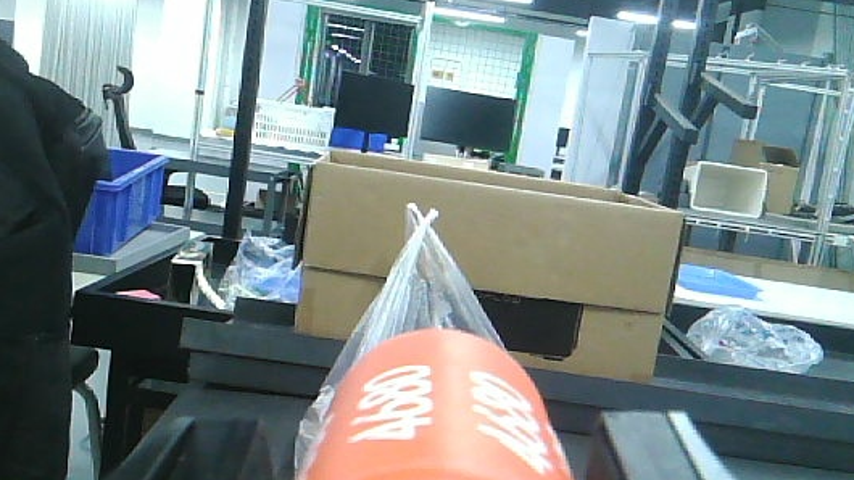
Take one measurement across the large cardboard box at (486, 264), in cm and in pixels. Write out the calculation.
True size ≈ 45.0 cm
Opposite edges: (302, 238), (670, 291)
Size in the image = √((670 - 302)² + (291 - 238)²) = 372 px
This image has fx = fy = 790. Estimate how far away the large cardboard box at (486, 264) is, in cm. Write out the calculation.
Distance = focal length × true size / size in the image = 790 × 45.0 / 372 = 95.6 cm
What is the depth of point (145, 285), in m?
1.408
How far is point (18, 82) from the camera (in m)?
1.025
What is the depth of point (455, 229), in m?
0.934
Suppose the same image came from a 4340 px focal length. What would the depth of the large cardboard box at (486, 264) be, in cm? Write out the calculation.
Distance = focal length × true size / size in the image = 4340 × 45.0 / 372 = 525.0 cm
